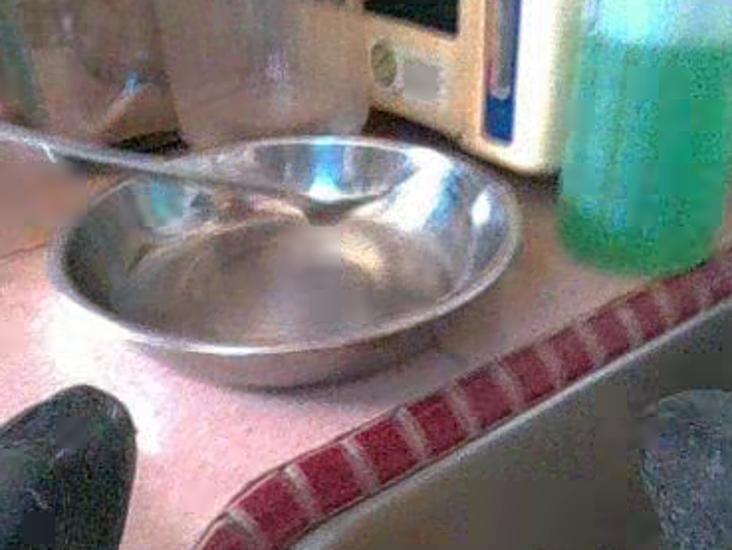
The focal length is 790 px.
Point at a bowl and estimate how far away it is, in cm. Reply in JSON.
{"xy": [250, 294], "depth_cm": 29.7}
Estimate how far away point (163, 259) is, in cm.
31.6
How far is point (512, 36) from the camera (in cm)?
30.1
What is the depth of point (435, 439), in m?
0.243
